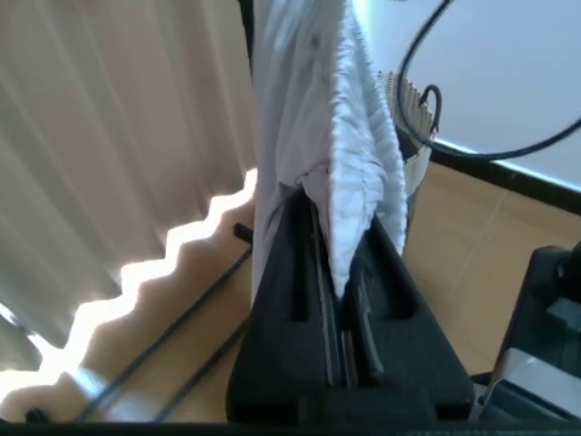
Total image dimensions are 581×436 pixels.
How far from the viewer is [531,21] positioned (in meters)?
1.13

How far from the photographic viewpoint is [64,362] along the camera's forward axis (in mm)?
1089

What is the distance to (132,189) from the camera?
1.09m

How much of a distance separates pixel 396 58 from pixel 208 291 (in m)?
1.08

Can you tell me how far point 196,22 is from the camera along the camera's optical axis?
105.1 centimetres

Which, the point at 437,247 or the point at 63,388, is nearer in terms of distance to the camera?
the point at 63,388

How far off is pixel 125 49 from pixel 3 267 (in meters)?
0.57

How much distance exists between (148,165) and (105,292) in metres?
0.39

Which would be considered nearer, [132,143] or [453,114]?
[132,143]

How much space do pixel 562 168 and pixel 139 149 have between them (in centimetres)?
134.6

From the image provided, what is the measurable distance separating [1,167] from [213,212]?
0.69 metres

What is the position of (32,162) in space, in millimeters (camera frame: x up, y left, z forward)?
(119, 556, 858)

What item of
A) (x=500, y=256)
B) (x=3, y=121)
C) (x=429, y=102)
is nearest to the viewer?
(x=3, y=121)

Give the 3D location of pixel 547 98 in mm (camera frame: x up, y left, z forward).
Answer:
(373, -804, 1219)

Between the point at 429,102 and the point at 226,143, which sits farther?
the point at 226,143

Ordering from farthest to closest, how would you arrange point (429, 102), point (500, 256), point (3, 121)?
point (500, 256), point (429, 102), point (3, 121)

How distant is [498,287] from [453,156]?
22.05 inches

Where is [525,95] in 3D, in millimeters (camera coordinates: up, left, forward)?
(394, -754, 1251)

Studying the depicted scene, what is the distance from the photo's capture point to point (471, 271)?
1.20m

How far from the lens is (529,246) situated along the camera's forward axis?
4.130 ft

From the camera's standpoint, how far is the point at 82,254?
3.451 ft

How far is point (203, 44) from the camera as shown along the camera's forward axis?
1.10 metres

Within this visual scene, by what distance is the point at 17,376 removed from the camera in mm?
1041
